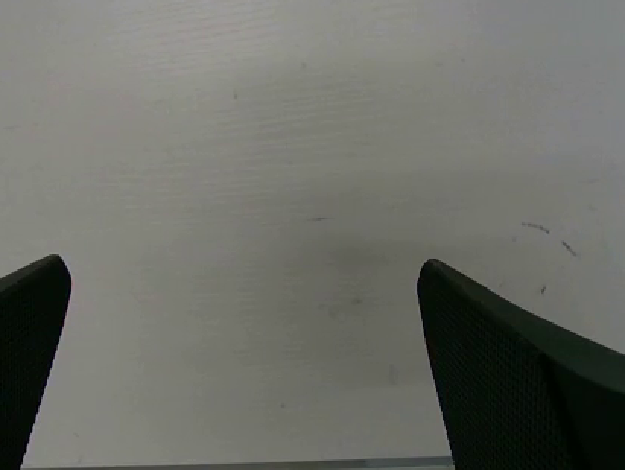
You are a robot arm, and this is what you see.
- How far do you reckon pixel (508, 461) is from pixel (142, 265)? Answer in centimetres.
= 26.6
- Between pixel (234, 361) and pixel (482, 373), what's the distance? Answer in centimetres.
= 25.9
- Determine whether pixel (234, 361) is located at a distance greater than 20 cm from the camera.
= Yep.
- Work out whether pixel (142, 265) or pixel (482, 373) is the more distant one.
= pixel (142, 265)
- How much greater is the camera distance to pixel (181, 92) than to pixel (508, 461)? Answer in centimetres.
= 19.9
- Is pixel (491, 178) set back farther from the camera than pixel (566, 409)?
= Yep.
